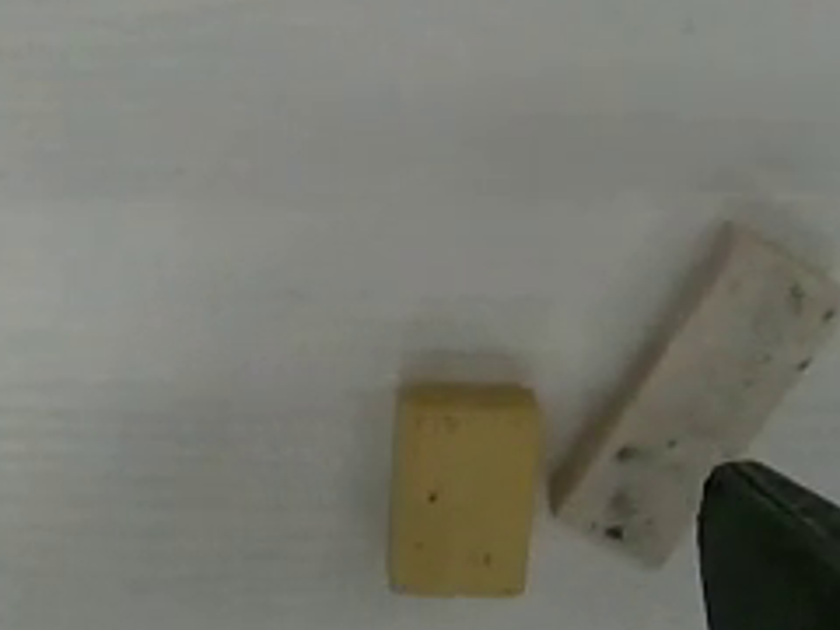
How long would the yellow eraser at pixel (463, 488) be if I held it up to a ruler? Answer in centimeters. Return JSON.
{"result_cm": 3.4}
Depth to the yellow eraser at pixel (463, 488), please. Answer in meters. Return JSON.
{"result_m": 0.211}
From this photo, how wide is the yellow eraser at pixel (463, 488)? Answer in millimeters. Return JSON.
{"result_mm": 23}
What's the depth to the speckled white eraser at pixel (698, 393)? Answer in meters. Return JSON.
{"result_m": 0.209}
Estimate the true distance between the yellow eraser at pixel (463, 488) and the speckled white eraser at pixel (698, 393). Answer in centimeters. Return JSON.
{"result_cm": 3.9}
